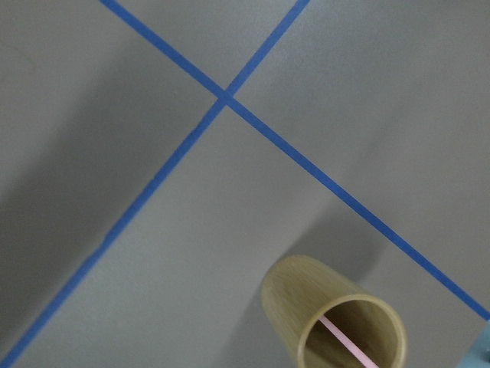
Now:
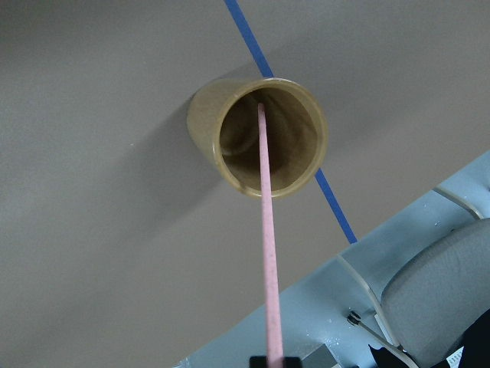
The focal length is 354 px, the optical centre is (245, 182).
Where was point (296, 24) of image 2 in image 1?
[358, 150]
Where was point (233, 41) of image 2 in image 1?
[311, 187]
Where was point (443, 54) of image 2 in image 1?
out of view
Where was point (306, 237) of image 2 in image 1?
[442, 331]
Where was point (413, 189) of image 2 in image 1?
out of view
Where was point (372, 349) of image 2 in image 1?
out of view
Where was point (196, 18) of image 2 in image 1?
[275, 182]
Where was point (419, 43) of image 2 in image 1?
[473, 116]
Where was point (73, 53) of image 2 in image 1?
[191, 251]
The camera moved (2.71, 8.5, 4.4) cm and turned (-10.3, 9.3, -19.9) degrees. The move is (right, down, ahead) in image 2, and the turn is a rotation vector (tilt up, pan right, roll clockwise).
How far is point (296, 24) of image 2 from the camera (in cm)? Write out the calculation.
In image 1: (358, 150)
Lens distortion: small
Corrected for the turn = (358, 150) rotated by (10.3, -9.3, 19.9) degrees = (315, 118)
Shift in y = 118 - 24 = 94 px
Pixels from centre = 118 - 182 = -64 px
Depth = (focal length × move down - pixels from centre × move ahead) / shift = (354 × 8.5 - (-64) × 4.4) / 94 = (3009 - (-281.6)) / 94 = 3290.6 / 94 = 35.0 cm
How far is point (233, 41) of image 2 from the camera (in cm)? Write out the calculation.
In image 1: (311, 187)
Lens distortion: small
Corrected for the turn = (311, 187) rotated by (10.3, -9.3, 19.9) degrees = (259, 137)
Shift in y = 137 - 41 = 96 px
Pixels from centre = 137 - 182 = -45 px
Depth = (focal length × move down - pixels from centre × move ahead) / shift = (354 × 8.5 - (-45) × 4.4) / 96 = (3009 - (-198)) / 96 = 3207 / 96 = 33.4 cm
